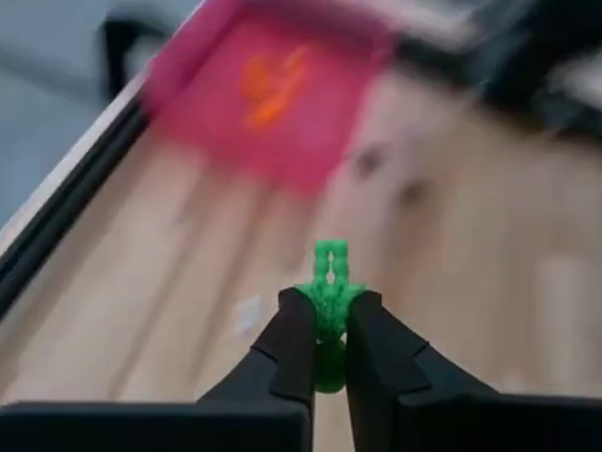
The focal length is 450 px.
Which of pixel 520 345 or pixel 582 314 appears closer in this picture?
pixel 520 345

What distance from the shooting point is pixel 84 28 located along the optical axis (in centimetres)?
180.7

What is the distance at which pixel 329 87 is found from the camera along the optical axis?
1.701 feet

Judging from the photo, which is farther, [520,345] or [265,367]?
[520,345]

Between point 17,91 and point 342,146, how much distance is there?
1540 mm

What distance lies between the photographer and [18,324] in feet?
0.980

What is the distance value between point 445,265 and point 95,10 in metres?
2.035

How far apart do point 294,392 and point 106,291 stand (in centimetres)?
30.5

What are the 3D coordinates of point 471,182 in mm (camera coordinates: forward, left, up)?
(487, -183, 46)

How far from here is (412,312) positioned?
0.379 metres

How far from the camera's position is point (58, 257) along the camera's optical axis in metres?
0.332

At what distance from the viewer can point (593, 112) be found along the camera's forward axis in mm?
580

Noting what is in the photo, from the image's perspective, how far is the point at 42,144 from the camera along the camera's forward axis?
1.432 metres

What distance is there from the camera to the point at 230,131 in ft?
1.241

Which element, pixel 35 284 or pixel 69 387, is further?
pixel 35 284

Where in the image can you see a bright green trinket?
(329, 279)

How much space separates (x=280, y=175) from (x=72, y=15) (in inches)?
74.66

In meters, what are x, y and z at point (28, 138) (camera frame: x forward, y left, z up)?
(1.433, 0.898, 0.288)
